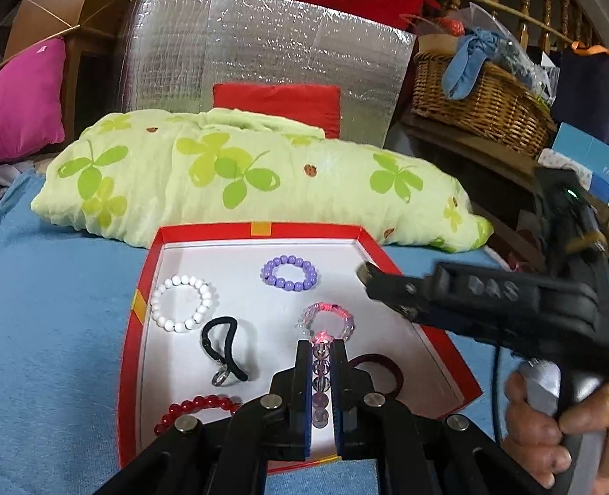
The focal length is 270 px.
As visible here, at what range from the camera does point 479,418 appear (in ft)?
0.563

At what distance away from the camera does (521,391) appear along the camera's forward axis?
0.094 metres

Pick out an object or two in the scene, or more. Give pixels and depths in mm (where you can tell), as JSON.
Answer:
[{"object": "black hair tie", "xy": [221, 351]}, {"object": "green-leaf pillow", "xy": [237, 173], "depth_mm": 340}, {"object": "clear bead bracelet", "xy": [320, 373]}, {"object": "red bead bracelet", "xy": [197, 408]}, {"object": "purple bead bracelet", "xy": [290, 273]}, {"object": "pink clear bracelet", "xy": [330, 317]}]

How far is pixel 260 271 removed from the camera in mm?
291

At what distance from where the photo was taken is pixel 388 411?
0.215 feet

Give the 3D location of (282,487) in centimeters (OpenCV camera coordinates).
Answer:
(-1.6, 14.6, 11.8)

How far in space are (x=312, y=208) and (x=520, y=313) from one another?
29.9 centimetres

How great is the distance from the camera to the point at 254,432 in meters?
0.059

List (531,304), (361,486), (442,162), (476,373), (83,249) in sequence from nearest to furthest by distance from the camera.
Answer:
(531,304) → (361,486) → (476,373) → (83,249) → (442,162)

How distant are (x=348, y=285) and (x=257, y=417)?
240mm

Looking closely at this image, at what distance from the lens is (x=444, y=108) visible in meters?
0.609

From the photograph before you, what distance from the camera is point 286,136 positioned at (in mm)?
404

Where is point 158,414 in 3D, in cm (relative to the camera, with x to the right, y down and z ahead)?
(-10.3, 11.0, 14.1)

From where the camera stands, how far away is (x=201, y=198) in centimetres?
32.7

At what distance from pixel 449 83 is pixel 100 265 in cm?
75.4

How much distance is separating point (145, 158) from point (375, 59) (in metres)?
0.839

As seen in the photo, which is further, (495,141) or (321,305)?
(495,141)

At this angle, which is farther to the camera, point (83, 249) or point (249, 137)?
point (249, 137)
